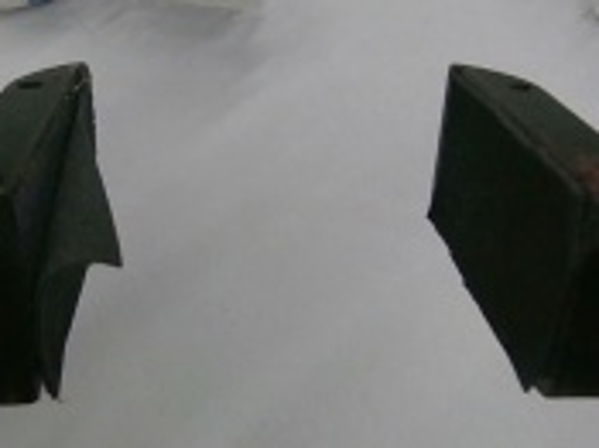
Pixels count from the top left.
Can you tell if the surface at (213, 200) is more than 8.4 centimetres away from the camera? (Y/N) Y
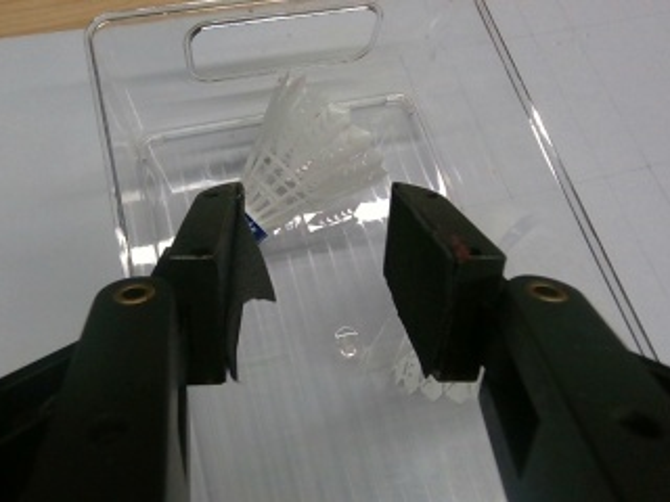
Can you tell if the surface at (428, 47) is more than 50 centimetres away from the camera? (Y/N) N
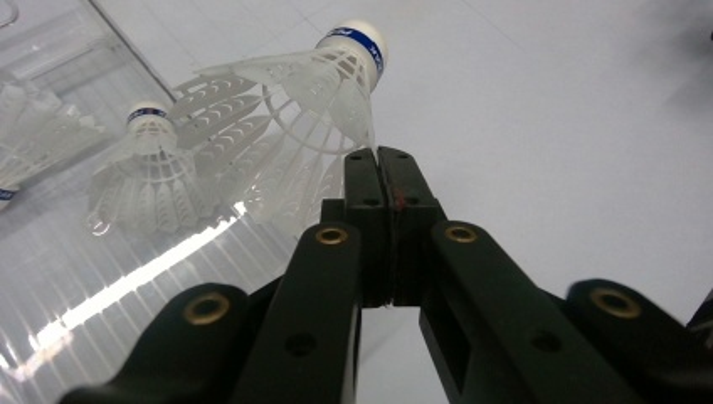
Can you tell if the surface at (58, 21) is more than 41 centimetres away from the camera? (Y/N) N
